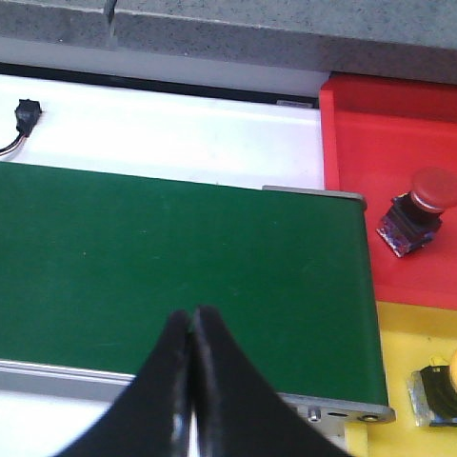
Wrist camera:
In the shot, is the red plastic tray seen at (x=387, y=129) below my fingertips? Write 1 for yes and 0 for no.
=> 0.
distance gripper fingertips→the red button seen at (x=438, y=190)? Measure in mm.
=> Around 288 mm, I'd say.
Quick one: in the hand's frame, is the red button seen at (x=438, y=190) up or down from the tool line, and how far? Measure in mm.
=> The up/down move of the end effector in its own frame that lines it up with the red button seen at (x=438, y=190) is 30 mm down.
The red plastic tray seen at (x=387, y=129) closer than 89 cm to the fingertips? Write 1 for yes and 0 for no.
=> 1
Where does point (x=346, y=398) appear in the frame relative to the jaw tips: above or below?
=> Point (x=346, y=398) appears below the jaw tips in the frame.
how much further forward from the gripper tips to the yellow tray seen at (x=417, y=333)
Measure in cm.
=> Approximately 20.0 cm.
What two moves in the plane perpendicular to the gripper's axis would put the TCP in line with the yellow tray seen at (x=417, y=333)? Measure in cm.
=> The in-plane displacement from the gripper axis to the yellow tray seen at (x=417, y=333) amounts to 17.0 cm to the right and 13.4 cm down.
